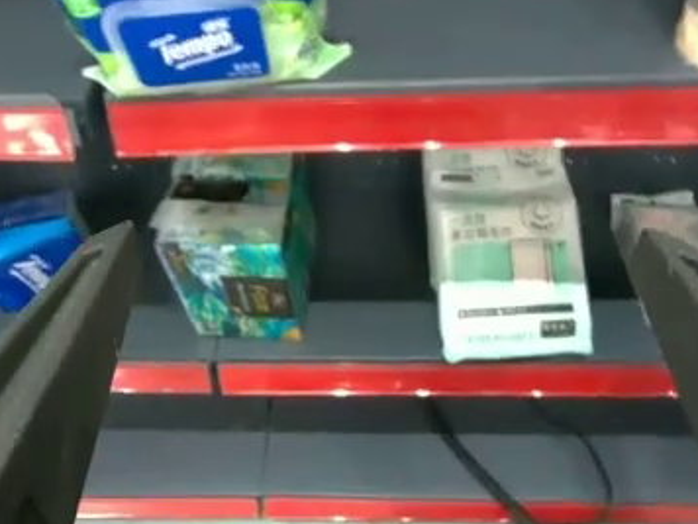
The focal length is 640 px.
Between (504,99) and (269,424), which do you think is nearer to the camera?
(504,99)

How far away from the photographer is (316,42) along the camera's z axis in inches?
18.31

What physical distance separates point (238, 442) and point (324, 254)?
377mm

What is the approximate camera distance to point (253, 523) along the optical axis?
108.5 cm

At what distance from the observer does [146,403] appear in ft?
3.546

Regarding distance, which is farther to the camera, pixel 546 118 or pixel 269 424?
pixel 269 424

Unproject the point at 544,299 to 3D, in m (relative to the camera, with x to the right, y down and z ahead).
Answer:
(0.228, 0.044, 0.760)

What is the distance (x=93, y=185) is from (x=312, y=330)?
37.4 cm

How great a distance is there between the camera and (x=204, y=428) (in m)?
1.055

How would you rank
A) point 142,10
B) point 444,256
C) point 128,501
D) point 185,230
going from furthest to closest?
point 128,501 > point 444,256 > point 185,230 > point 142,10

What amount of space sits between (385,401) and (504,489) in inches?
9.24

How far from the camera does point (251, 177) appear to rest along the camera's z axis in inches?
27.25

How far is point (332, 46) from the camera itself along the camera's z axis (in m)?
0.497

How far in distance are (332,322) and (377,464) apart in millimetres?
340

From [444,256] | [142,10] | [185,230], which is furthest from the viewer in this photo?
[444,256]

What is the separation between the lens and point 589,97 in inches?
18.27

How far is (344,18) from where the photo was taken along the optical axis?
52.6 centimetres

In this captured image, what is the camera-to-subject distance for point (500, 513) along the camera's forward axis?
1.017 meters

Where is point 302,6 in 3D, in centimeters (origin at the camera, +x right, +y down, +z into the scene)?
(-3.0, -16.7, 42.9)

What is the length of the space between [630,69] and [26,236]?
2.056 feet

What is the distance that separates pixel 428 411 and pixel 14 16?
813mm

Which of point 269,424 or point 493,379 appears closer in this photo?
point 493,379

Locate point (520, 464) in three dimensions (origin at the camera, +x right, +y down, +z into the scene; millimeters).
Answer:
(281, 330, 1055)
